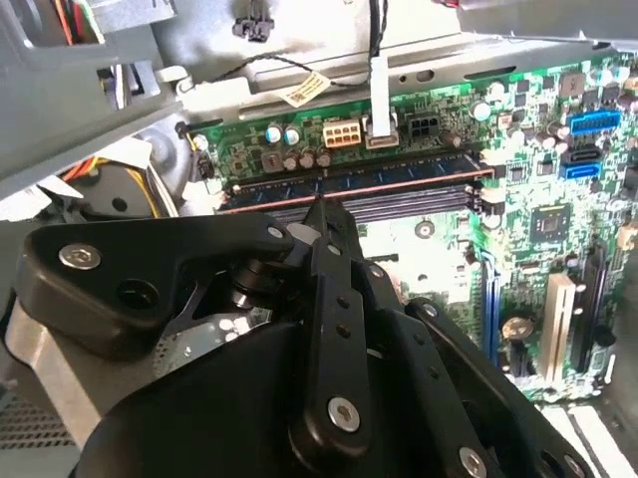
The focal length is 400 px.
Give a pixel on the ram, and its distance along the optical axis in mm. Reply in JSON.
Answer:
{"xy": [349, 183], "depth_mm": 198}

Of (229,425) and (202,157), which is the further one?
(202,157)

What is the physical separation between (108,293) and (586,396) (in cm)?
34.8

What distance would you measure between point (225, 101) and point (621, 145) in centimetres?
21.2

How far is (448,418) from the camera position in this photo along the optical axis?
70mm

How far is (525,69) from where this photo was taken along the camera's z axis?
19.7 centimetres

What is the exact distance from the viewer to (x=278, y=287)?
4.40 inches

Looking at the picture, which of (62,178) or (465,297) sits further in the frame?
(465,297)

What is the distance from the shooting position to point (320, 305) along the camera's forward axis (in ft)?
0.282

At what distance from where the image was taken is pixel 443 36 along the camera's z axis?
0.654 feet

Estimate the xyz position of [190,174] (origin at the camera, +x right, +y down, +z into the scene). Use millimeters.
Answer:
(-74, -37, 229)

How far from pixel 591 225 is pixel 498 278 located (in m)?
0.059

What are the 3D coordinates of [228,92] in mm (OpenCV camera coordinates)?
(-48, -79, 211)

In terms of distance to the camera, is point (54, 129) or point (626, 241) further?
point (626, 241)

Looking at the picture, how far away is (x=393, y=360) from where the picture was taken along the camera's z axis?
8.6 cm

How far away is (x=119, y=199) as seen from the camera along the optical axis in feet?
0.831

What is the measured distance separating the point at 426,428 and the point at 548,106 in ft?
0.630

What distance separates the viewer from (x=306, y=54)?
0.209 meters
